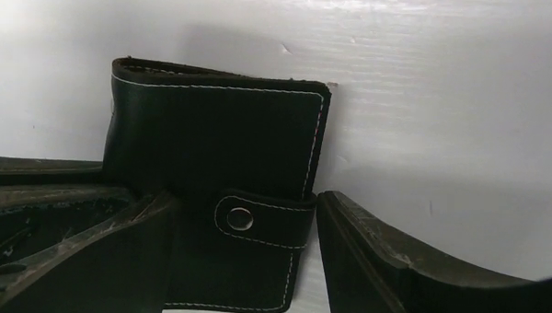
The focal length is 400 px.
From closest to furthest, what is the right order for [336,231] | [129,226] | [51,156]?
[129,226]
[336,231]
[51,156]

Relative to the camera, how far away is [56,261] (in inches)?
2.95

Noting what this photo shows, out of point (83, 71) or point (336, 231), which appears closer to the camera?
point (336, 231)

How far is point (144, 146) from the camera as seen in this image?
0.439 ft

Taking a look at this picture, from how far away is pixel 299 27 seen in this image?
14.6 centimetres

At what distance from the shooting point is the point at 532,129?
12.8 cm

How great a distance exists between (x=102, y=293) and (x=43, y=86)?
0.172 metres

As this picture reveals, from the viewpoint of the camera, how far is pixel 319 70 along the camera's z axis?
0.148 meters

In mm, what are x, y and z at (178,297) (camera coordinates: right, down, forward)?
(-40, 59, 163)

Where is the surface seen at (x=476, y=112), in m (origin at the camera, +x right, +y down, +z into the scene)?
(0.065, -0.014, 0.133)

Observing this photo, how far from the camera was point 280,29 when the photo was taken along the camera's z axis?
0.490 ft

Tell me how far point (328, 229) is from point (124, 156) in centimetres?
7.4

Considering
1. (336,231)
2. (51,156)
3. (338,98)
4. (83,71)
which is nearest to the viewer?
(336,231)

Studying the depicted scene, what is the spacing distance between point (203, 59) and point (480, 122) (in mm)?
107

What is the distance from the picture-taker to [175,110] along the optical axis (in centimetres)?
12.9

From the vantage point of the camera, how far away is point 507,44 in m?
0.124

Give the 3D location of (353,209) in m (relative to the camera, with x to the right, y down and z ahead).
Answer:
(0.023, 0.016, 0.120)

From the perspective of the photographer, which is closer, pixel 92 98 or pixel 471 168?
pixel 471 168

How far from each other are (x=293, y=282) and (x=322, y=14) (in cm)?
10.5

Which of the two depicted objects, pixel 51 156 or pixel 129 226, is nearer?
pixel 129 226

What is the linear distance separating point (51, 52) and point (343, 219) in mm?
175

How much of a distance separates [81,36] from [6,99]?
0.075 m

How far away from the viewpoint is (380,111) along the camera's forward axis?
0.144 metres
